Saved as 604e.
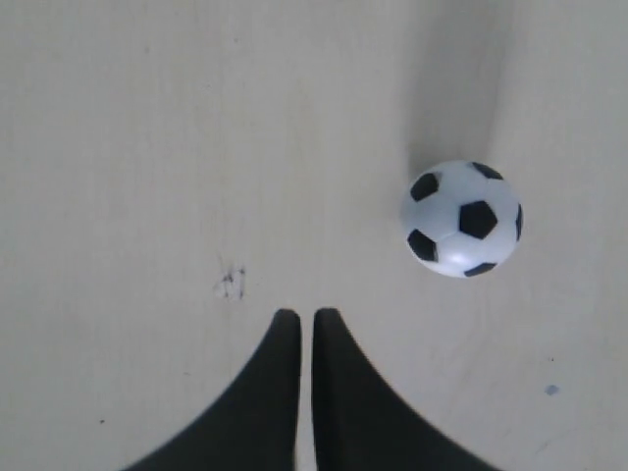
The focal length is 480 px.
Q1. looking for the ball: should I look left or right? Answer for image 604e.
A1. right

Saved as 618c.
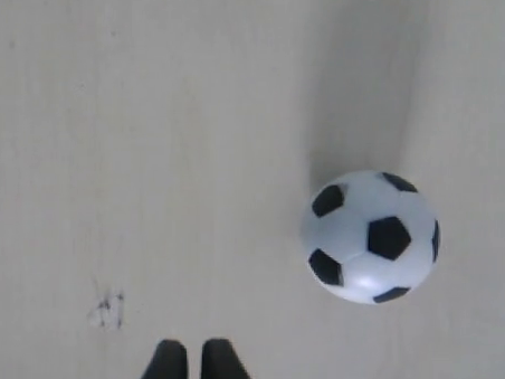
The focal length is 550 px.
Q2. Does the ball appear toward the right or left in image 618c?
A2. right

